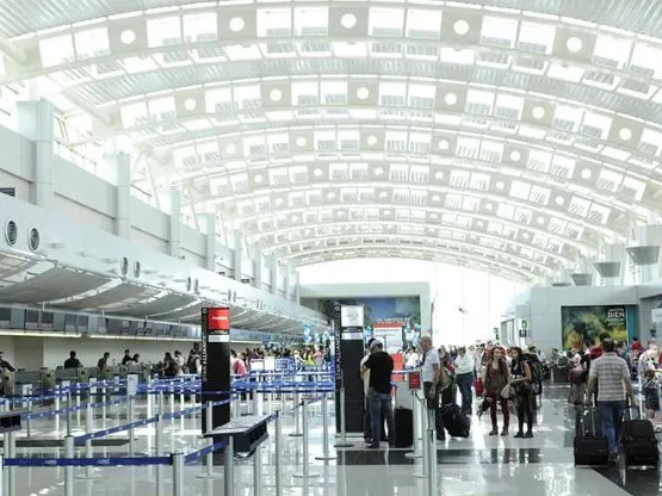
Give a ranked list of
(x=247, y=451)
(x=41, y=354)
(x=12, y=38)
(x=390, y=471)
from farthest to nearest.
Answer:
(x=41, y=354) > (x=12, y=38) > (x=390, y=471) > (x=247, y=451)

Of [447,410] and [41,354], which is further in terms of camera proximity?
[41,354]

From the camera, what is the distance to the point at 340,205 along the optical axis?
5974cm

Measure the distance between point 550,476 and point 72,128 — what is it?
25893 millimetres

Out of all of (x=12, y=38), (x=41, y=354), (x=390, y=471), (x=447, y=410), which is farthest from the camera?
(x=41, y=354)

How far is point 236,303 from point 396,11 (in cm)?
2596

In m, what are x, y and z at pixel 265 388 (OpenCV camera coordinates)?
(-1.29, 2.75, 21.33)

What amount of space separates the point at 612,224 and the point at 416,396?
133 ft

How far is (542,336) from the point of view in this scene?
5336 cm

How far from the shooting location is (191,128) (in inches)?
1540

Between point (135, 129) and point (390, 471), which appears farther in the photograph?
point (135, 129)

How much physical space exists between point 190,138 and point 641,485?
1182 inches

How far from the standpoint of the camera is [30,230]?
2603 cm

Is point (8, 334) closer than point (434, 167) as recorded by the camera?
Yes

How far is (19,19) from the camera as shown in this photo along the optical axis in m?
25.4

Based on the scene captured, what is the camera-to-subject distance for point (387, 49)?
3135 cm

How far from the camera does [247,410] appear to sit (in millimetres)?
26619

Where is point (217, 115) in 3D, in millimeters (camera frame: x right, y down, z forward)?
(-3703, -4343, 35398)

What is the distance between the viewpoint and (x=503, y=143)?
42.9 m

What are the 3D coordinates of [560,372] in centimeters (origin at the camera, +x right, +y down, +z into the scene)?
(905, 493, 4332)

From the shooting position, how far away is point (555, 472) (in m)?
12.8

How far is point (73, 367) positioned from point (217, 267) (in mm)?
23080

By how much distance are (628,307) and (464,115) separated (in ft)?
63.9
